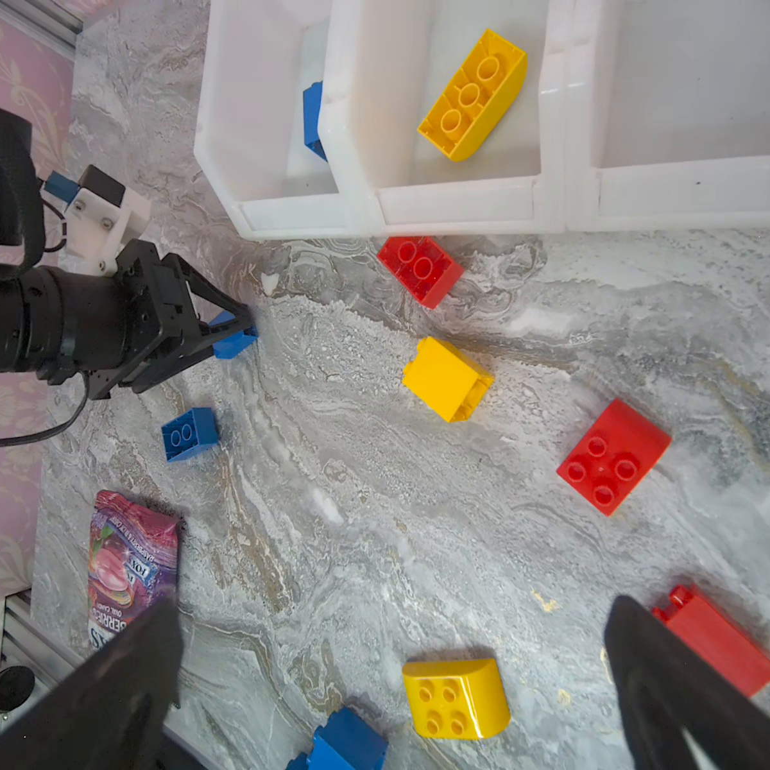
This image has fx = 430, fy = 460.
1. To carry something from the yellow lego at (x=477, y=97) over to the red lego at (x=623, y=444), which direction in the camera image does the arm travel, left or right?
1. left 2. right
2
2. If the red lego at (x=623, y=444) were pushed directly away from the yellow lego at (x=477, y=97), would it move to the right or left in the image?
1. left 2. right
2
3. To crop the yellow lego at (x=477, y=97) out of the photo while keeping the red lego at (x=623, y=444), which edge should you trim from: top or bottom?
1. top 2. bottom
1
